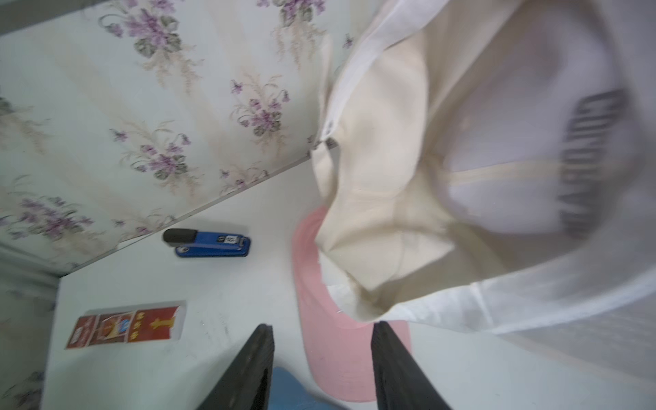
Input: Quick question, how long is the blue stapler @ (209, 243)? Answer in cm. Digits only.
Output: 15.1
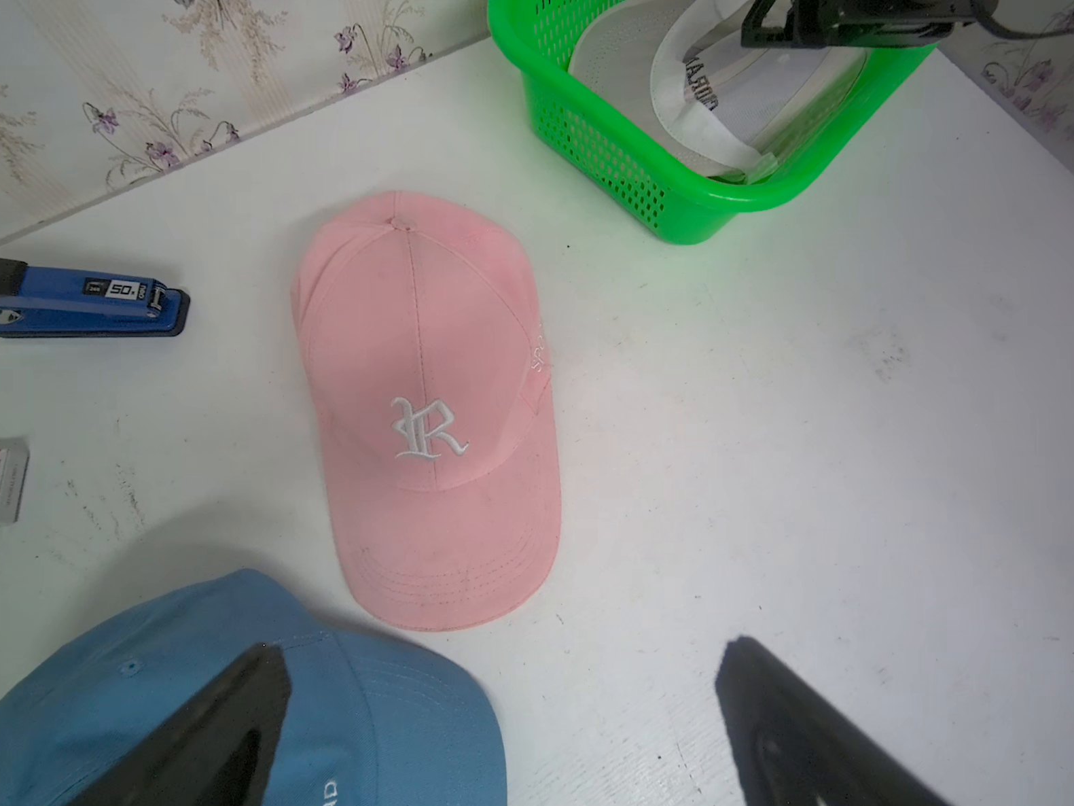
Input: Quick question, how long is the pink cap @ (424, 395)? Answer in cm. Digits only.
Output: 25.4
